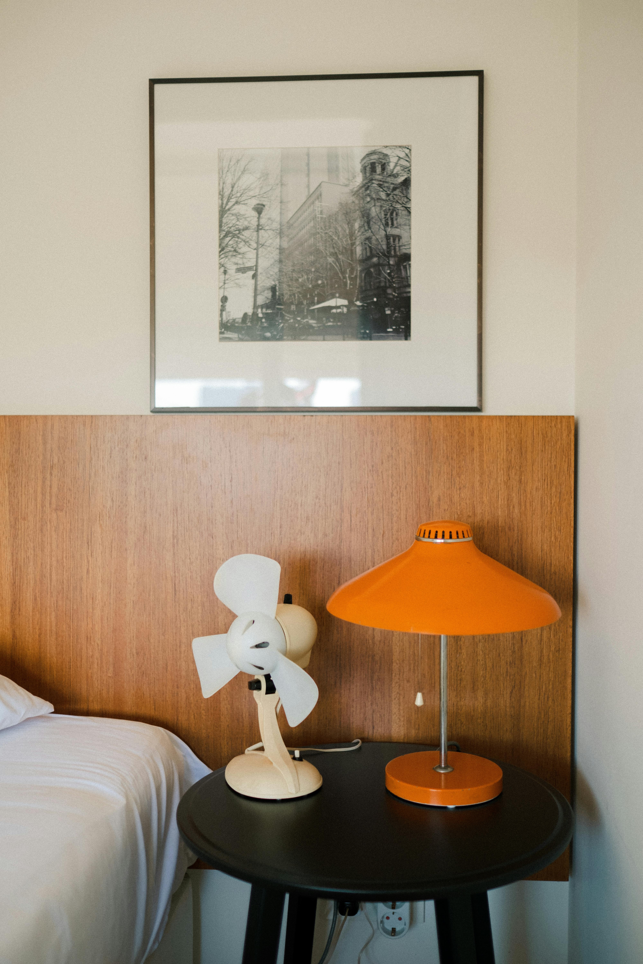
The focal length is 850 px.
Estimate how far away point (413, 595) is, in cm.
101.2
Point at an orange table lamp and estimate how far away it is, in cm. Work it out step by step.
Position in the image: (444, 610)
Edge pixels: (442, 519), (446, 805)
Size in the image = sqrt((446 - 442)^2 + (805 - 519)^2) = 286 px
Physical size ≈ 34.7 cm
Depth = focal length * physical size / size in the image = 850 * 34.7 / 286 = 103.1 cm
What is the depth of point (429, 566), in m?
1.050
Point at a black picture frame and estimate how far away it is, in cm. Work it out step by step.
Position in the image: (319, 409)
Edge pixels: (287, 412), (351, 73)
Size in the image = sqrt((351 - 287)^2 + (412 - 73)^2) = 345 px
Physical size ≈ 52.5 cm
Depth = focal length * physical size / size in the image = 850 * 52.5 / 345 = 129.3 cm
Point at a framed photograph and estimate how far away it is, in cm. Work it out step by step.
Position in the image: (317, 241)
Edge pixels: (251, 409), (389, 73)
Size in the image = sqrt((389 - 251)^2 + (409 - 73)^2) = 363 px
Physical size ≈ 55.7 cm
Depth = focal length * physical size / size in the image = 850 * 55.7 / 363 = 130.4 cm
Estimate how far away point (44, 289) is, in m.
1.346
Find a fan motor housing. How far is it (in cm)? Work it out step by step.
Position in the image: (297, 631)
Edge pixels: (290, 603), (306, 666)
Size in the image = sqrt((306 - 290)^2 + (666 - 603)^2) = 65 px
Physical size ≈ 8.3 cm
Depth = focal length * physical size / size in the image = 850 * 8.3 / 65 = 108.5 cm
